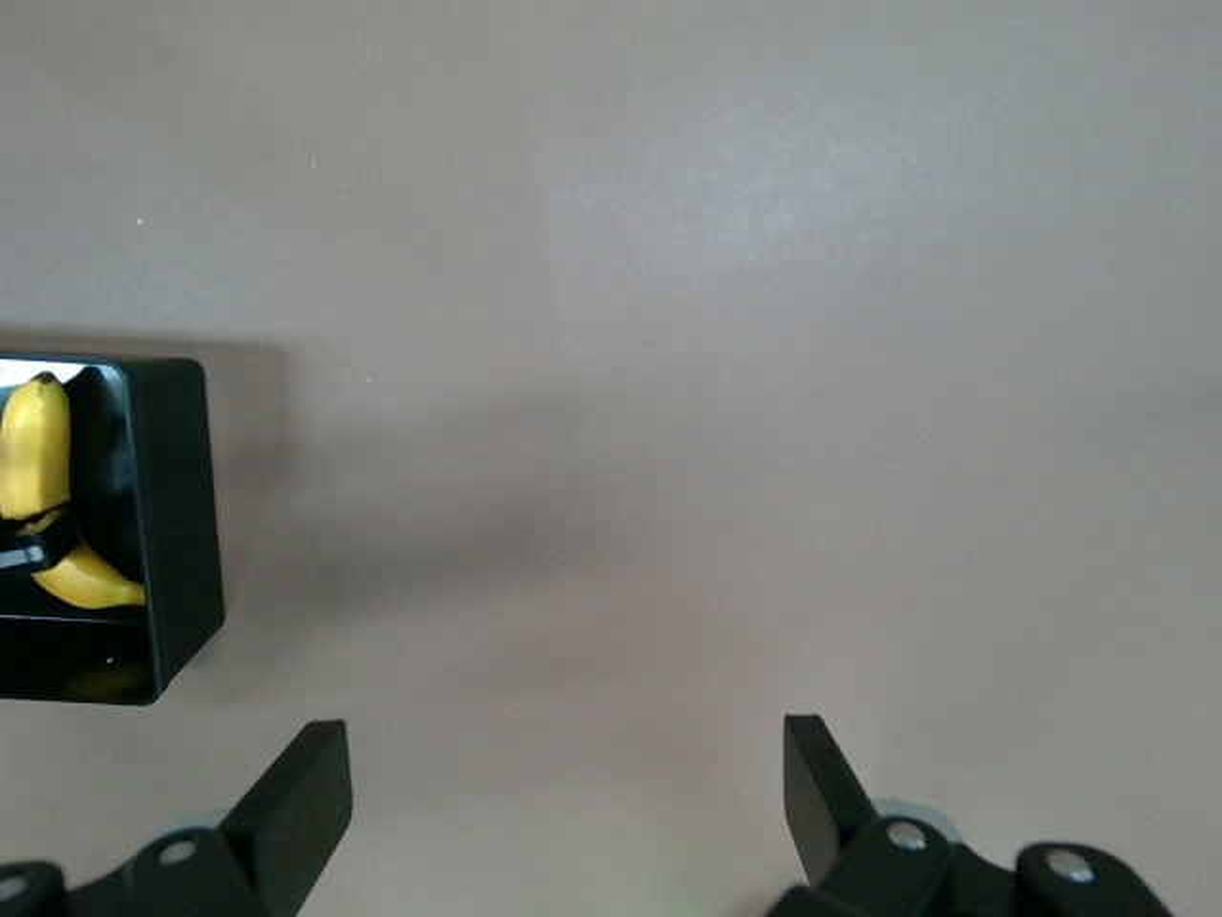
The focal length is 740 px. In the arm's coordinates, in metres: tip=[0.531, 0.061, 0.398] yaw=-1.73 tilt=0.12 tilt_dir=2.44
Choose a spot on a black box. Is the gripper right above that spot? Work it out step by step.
Black box: at (142, 453)
Going straight down, the gripper lands at: (628, 426)
Error right in the picture ≈ -0.312 m
Error up in the picture ≈ 0.001 m
Picture right, in the arm's axes = (cos(yaw), sin(yaw)) = (cos(-1.73), sin(-1.73)) = (-0.159, -0.987)
Picture up, in the arm's axes = (-sin(yaw), cos(yaw)) = (0.987, -0.159)
Move = error right * picture right + error up * picture up = -0.312 * (-0.159, -0.987) + 0.001 * (0.987, -0.159) = (0.051, 0.308) m
Target = tip + move = (0.531, 0.061) + (0.051, 0.308) = (0.582, 0.369) m
Distance to move = sqrt(0.051^2 + 0.308^2) = 0.312 m
Lined up (within 0.02 m)? 0.312 >= 0.02, so no
